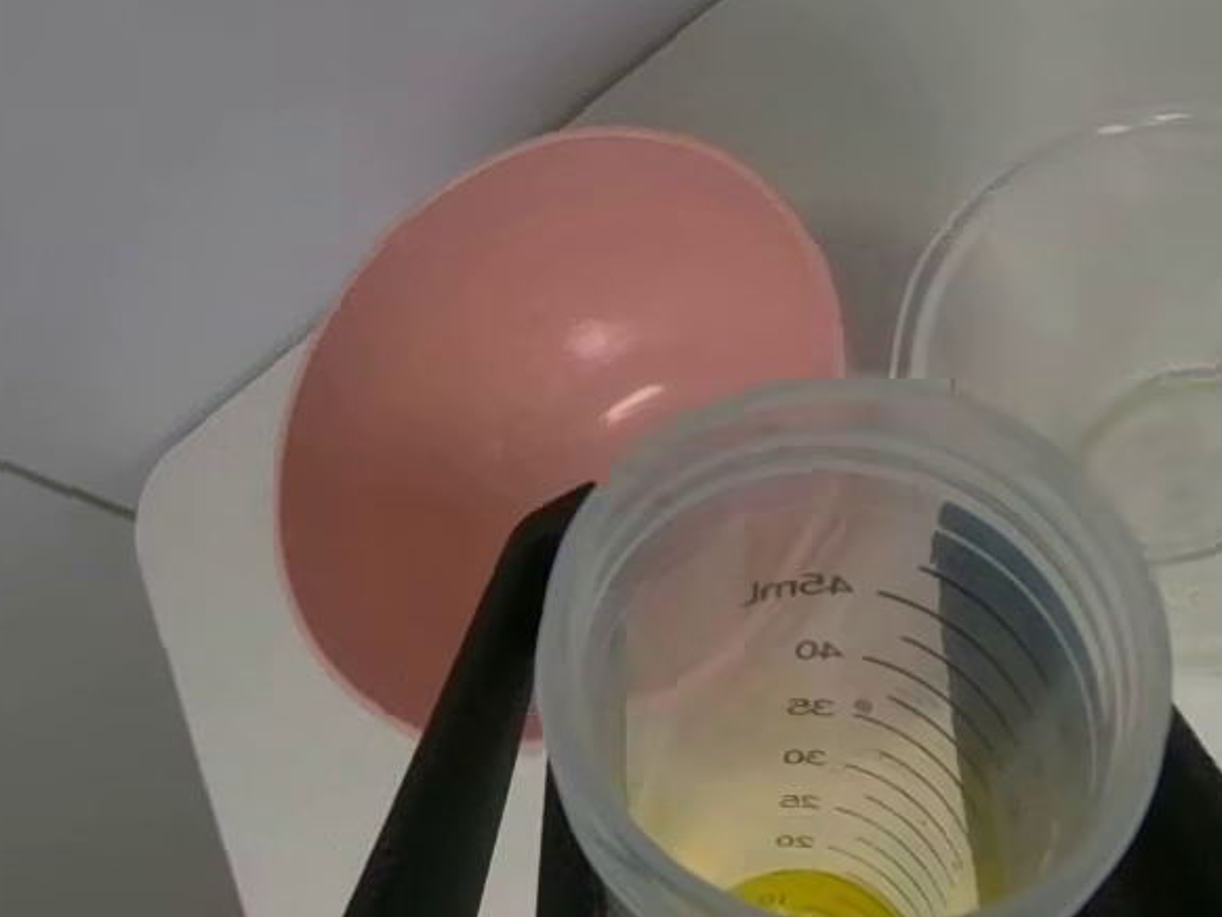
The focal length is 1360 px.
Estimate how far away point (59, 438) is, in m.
0.441
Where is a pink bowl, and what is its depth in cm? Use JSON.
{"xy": [598, 289], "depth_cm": 35.8}
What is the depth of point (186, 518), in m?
0.459
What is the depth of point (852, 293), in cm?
36.8
